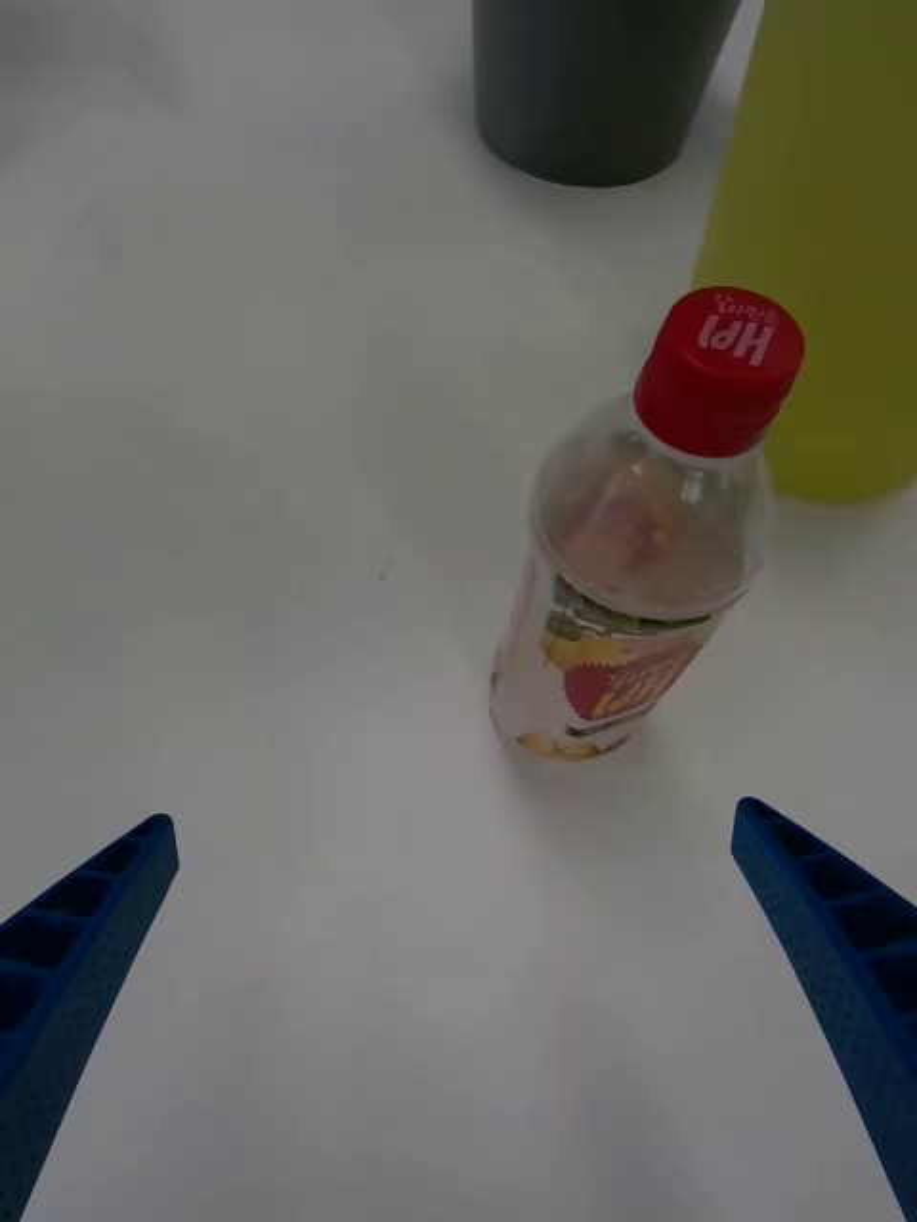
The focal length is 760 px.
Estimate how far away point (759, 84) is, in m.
0.279
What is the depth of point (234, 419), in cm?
38.6
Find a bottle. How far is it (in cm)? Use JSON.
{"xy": [635, 541], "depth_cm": 18.5}
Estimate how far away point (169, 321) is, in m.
0.415
